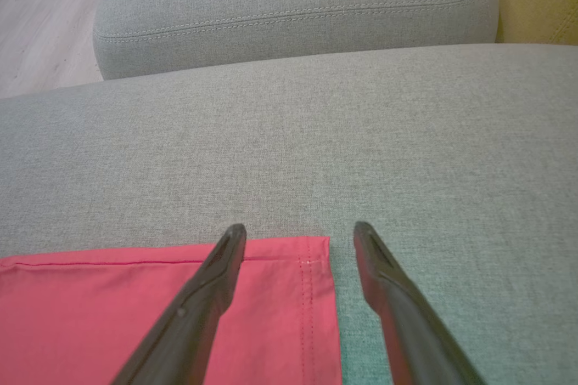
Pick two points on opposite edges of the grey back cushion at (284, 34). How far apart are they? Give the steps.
Real span ≈ 52.7 cm
Edge pixels: (93, 34), (495, 34)
Apparent span = 495 − 93 = 402 px
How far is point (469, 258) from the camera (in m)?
0.144
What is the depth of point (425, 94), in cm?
19.8
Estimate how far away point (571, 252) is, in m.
0.141
